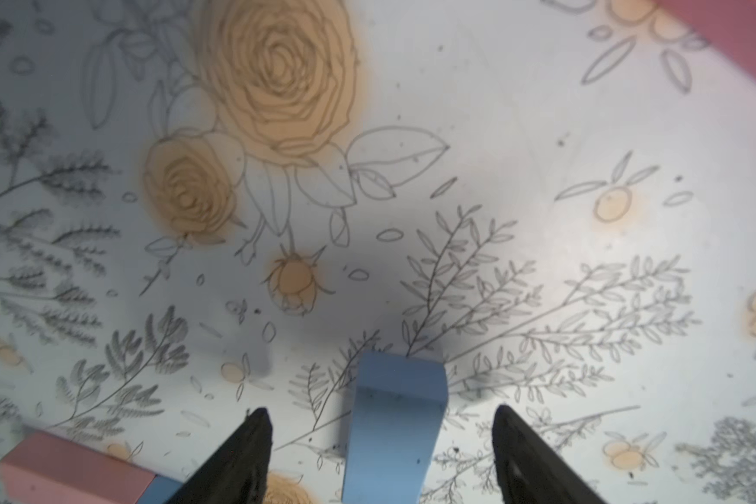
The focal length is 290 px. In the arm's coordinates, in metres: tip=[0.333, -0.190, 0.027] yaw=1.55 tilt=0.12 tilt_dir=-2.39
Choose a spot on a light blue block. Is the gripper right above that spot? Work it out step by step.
Light blue block: pixel (401, 399)
Spot straight below the gripper: (378, 419)
Offset right in the picture ≈ 0.008 m
Offset up in the picture ≈ 0.011 m
Picture right, in the arm's axes = (cos(yaw), sin(yaw)) = (cos(1.55), sin(1.55)) = (0.021, 1.000)
Picture up, in the arm's axes = (-sin(yaw), cos(yaw)) = (-1.000, 0.021)
Move = offset right × picture right + offset up × picture up = 0.008 × (0.021, 1.000) + 0.011 × (-1.000, 0.021) = (-0.011, 0.008) m
Target = tip + move = (0.333, -0.190) + (-0.011, 0.008) = (0.322, -0.182) m
Distance to move = √((-0.011)² + 0.008²) = 0.014 m
Lined up (within 0.02 m)? 0.014 < 0.02, so yes
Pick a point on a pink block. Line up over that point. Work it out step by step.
Pink block: pixel (58, 476)
Spot straight below the gripper: (378, 419)
Offset right in the picture ≈ -0.145 m
Offset up in the picture ≈ -0.052 m
Picture right, in the arm's axes = (cos(yaw), sin(yaw)) = (cos(1.55), sin(1.55)) = (0.021, 1.000)
Picture up, in the arm's axes = (-sin(yaw), cos(yaw)) = (-1.000, 0.021)
Move = offset right × picture right + offset up × picture up = -0.145 × (0.021, 1.000) + (-0.052) × (-1.000, 0.021) = (0.049, -0.146) m
Target = tip + move = (0.333, -0.190) + (0.049, -0.146) = (0.382, -0.336) m
Distance to move = √(0.049² + (-0.146)²) = 0.154 m
Lined up before the move (within 0.02 m)? 0.154 ≥ 0.02, so no
